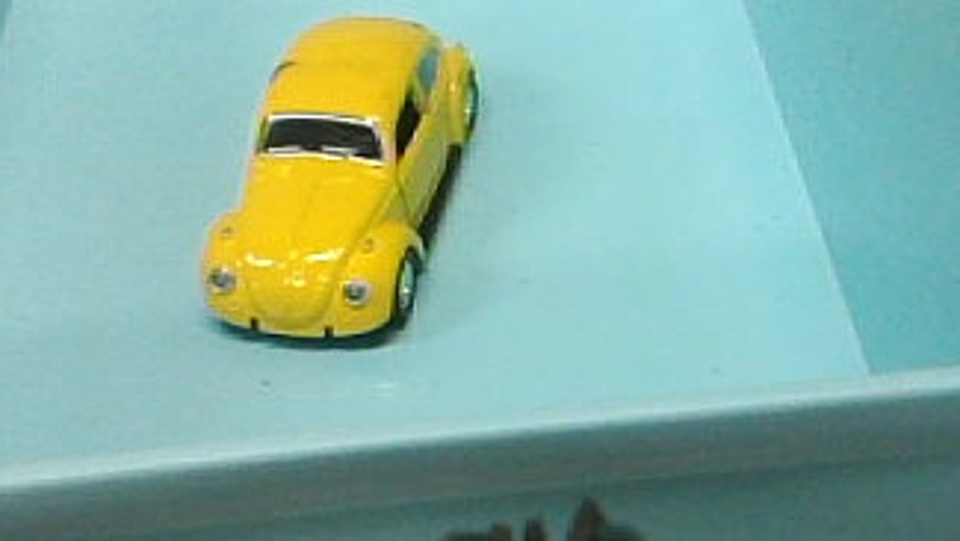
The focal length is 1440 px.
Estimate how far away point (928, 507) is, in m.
0.204
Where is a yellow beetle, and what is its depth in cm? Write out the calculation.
Pixel: (367, 116)
Edge pixels: (255, 151), (429, 209)
Apparent span = √((429 − 255)² + (209 − 151)²) = 183 px
True span ≈ 4.3 cm
Depth = focal length × true span / apparent span = 1440 × 4.3 / 183 = 33.8 cm
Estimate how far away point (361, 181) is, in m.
0.328
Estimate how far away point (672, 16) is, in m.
0.417
